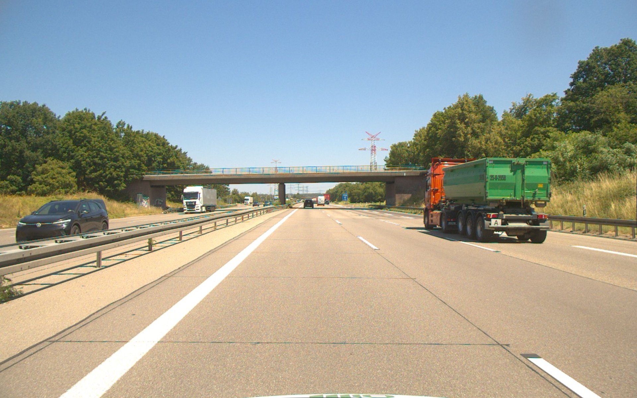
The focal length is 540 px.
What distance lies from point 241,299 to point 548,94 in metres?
75.7

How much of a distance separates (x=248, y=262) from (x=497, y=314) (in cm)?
703

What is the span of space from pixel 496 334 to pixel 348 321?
1.79 metres

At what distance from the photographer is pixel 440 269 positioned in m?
12.2

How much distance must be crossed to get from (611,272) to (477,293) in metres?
4.83

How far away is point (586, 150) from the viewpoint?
41950 millimetres

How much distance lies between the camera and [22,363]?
194 inches

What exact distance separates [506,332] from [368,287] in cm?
353

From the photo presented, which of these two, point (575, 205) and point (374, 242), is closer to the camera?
point (374, 242)

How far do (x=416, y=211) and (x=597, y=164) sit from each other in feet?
108

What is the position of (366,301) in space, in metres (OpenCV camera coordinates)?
(0.64, 1.53, 8.09)

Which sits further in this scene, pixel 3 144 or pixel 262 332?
pixel 3 144

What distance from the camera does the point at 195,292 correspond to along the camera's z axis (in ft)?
29.1

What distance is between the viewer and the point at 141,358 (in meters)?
5.17

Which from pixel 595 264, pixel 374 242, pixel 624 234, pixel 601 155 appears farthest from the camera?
pixel 601 155

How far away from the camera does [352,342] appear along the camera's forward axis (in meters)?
5.88

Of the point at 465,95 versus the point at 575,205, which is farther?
the point at 465,95

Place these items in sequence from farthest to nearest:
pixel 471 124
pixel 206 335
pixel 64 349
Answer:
pixel 471 124 → pixel 206 335 → pixel 64 349

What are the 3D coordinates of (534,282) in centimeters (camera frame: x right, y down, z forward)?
(403, 158, 1022)

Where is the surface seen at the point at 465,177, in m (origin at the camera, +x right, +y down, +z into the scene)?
(6.17, -0.74, 23.35)

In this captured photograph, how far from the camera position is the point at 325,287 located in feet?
31.0

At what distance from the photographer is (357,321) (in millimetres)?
6691

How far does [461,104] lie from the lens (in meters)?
77.0
